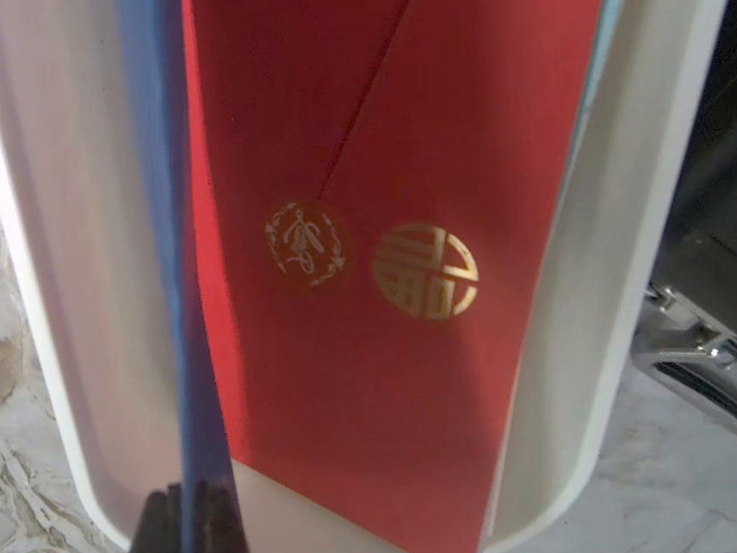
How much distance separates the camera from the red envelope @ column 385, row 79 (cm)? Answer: I'd say 13.1 centimeters.
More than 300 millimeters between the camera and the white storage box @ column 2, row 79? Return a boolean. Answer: false
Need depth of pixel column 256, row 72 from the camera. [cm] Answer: It's roughly 13.5 centimeters from the lens.
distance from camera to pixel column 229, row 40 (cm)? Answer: Depth: 13.1 centimeters.
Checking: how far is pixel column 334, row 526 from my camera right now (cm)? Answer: I'd estimate 21.8 centimeters.
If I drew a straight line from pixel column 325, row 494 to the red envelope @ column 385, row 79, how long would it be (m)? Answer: Close to 0.134 meters.
